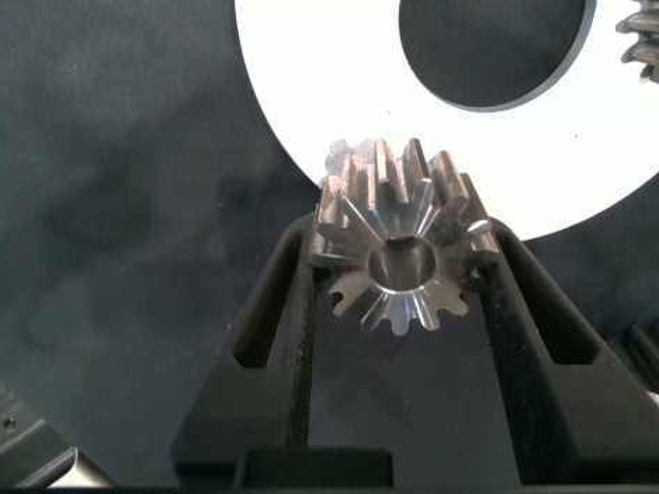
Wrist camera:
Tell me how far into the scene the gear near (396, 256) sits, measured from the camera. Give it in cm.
10.3 cm
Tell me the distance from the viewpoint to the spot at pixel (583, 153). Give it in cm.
13.2 cm
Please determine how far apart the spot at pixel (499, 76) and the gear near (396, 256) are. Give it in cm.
6.5 cm
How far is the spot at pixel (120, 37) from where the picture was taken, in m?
0.135 m
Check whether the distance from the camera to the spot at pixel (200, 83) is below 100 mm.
No
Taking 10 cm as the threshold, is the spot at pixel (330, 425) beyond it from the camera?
Yes
